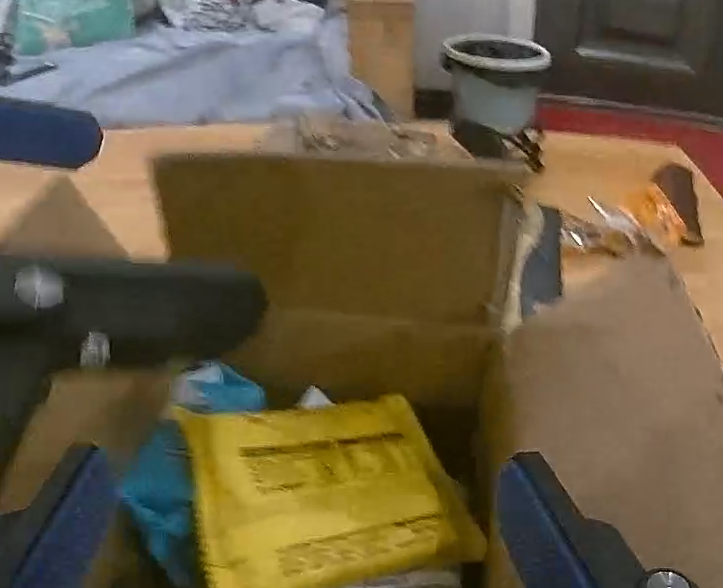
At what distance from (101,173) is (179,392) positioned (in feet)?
1.501

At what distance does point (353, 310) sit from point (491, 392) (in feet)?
0.212

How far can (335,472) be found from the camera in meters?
0.219

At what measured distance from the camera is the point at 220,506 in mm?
191

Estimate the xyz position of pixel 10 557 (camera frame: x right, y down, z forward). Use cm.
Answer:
(-4.8, 3.7, 7.0)

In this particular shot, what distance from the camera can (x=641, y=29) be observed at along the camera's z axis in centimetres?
187.6

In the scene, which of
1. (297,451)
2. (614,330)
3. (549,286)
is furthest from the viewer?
(549,286)

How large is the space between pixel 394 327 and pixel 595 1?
2049 millimetres

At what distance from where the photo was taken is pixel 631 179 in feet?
2.003

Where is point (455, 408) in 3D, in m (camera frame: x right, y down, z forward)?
(0.042, 0.051, 0.269)

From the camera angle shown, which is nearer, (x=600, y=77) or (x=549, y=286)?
(x=549, y=286)

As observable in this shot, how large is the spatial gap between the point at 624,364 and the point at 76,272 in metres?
0.161

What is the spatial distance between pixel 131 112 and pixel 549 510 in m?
1.201

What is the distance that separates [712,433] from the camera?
0.145m

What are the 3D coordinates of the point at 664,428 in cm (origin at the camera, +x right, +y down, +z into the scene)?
(8.6, 3.7, 15.7)

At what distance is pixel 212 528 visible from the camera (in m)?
0.185

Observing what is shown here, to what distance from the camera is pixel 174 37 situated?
1.471 meters

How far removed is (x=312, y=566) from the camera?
18.4 cm

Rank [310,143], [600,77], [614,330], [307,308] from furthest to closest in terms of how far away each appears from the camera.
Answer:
[600,77] → [310,143] → [307,308] → [614,330]

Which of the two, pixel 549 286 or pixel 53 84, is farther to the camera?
pixel 53 84

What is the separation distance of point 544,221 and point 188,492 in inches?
12.18

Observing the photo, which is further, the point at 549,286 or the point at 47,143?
the point at 549,286

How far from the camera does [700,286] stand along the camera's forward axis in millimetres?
468
